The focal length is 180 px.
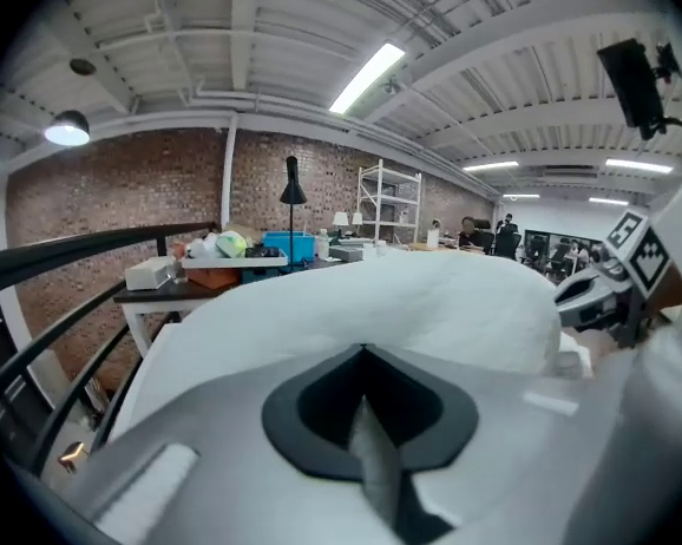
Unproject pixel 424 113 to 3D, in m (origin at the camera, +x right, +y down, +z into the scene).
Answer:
(1.351, -2.657, 2.131)

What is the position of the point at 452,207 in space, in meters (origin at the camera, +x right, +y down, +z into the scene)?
(3.099, -1.806, 4.217)

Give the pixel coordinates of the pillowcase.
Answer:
[376,301]

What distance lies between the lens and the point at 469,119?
1.954 meters

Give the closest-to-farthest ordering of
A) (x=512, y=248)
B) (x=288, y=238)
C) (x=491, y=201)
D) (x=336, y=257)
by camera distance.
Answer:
(x=288, y=238), (x=336, y=257), (x=512, y=248), (x=491, y=201)

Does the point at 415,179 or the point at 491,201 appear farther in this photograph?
the point at 491,201

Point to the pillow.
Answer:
(424, 303)

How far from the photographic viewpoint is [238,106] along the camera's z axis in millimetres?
1682

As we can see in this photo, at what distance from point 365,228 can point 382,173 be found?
1.033m

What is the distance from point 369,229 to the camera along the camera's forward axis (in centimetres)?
327.6

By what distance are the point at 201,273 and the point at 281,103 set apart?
2516mm

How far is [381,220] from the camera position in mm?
3392

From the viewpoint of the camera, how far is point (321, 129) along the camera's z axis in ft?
8.045

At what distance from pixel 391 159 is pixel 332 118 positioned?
5.084 feet

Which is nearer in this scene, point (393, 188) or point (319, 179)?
point (319, 179)

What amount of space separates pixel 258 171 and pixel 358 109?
1884 millimetres

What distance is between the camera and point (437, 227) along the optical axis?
77.94 inches

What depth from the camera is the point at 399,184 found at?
10.916 ft

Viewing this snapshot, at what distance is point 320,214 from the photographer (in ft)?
9.415
